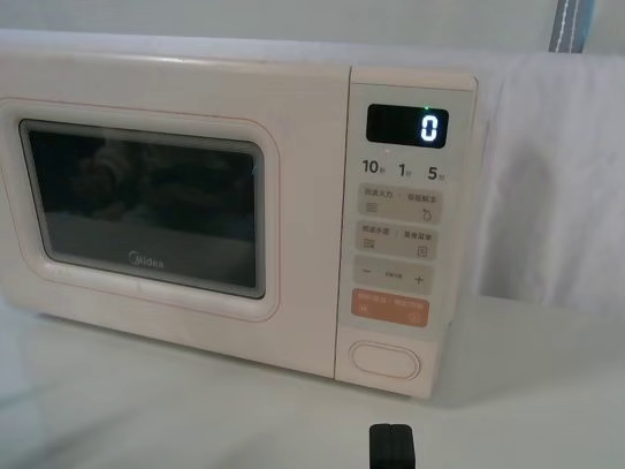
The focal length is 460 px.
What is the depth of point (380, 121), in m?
0.296
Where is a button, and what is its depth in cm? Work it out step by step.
Location: (385, 360)
Edge pixels: (350, 353), (419, 366)
Size in pixels = sqrt((419 - 350)^2 + (366 - 353)^2) = 70 px
True size ≈ 5.6 cm
Distance from the camera = focal length * true size / size in pixels = 460 * 5.6 / 70 = 36.8 cm
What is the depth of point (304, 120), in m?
0.309
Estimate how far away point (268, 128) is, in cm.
31.8
